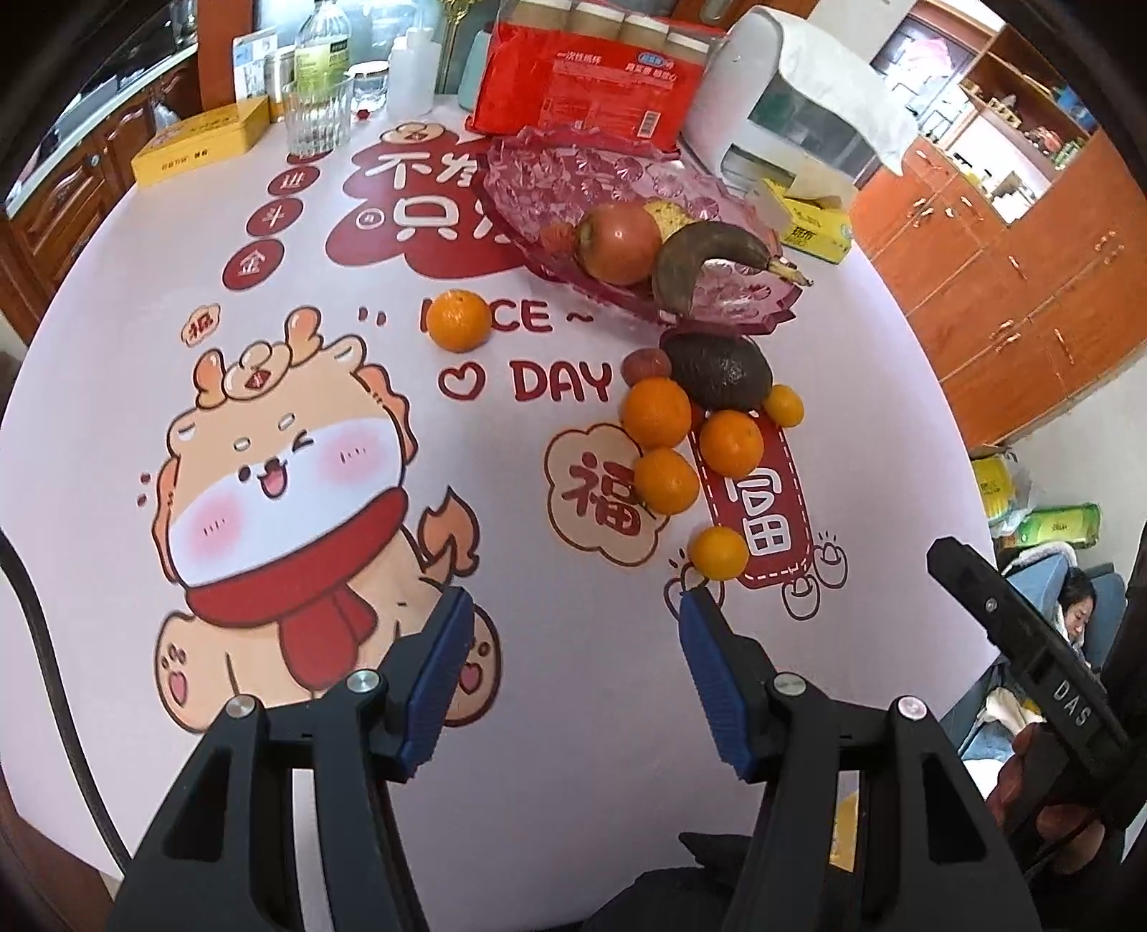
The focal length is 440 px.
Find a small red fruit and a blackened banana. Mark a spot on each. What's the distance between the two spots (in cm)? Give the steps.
Small red fruit: at (646, 364), depth ≈ 27.6 cm
Blackened banana: at (692, 262), depth ≈ 27.2 cm
Offset across the image ≈ 8.5 cm
Depth offset = 27.6 - 27.2 = 0.4 cm
Total distance = sqrt(offset across the image^2 + depth offset^2) = sqrt(8.5^2 + 0.4^2) = 8.5 cm
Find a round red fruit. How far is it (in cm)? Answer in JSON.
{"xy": [622, 242], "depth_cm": 28.0}
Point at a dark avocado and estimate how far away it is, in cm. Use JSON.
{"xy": [719, 371], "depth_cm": 27.1}
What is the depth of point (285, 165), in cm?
30.0
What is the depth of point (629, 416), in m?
0.262
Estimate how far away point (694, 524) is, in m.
0.273
